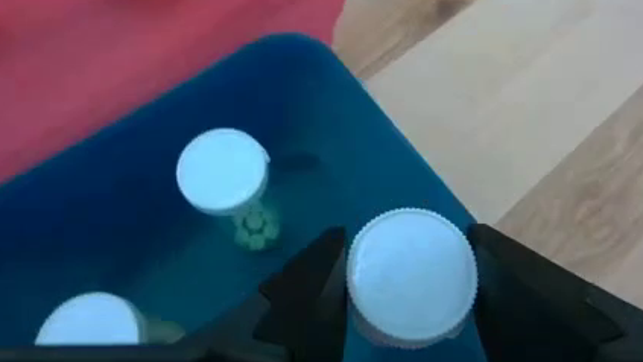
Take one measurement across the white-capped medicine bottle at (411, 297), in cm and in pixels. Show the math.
Actual span ~ 2.6 cm
Opposite edges: (411, 209), (411, 349)
Apparent span = 349 - 209 = 140 px
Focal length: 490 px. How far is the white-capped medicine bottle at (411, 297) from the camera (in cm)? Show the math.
Depth = focal length * actual span / apparent span = 490 * 2.6 / 140 = 9.1 cm
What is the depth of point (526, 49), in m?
0.245
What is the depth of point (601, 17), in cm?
25.4
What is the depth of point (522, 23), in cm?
25.1
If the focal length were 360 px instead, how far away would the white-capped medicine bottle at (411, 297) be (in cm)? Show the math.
Depth = focal length * actual span / apparent span = 360 * 2.6 / 140 = 6.7 cm
